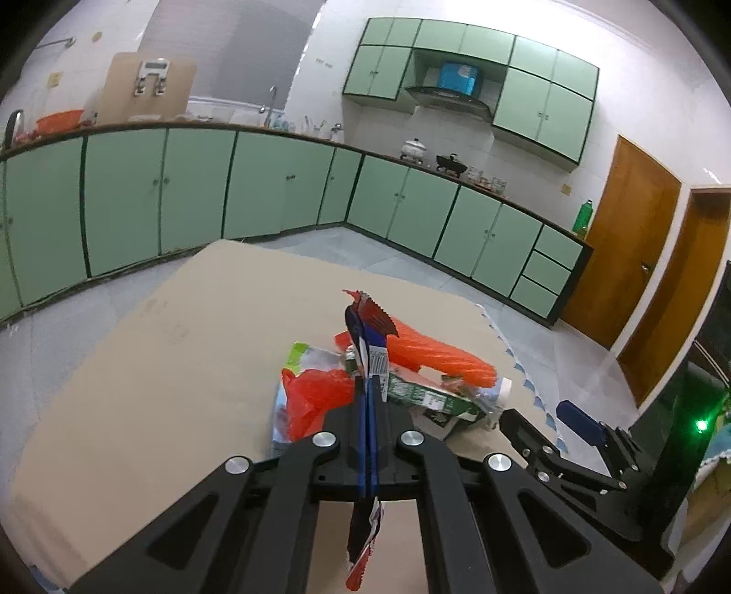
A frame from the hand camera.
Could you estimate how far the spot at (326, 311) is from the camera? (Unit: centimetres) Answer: 38.6 centimetres
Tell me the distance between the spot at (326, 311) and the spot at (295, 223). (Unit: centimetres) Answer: 185.7 centimetres
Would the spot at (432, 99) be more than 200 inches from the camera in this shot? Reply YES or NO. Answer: NO
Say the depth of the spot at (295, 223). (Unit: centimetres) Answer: 204.4 centimetres
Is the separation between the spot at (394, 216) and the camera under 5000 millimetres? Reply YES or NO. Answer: YES
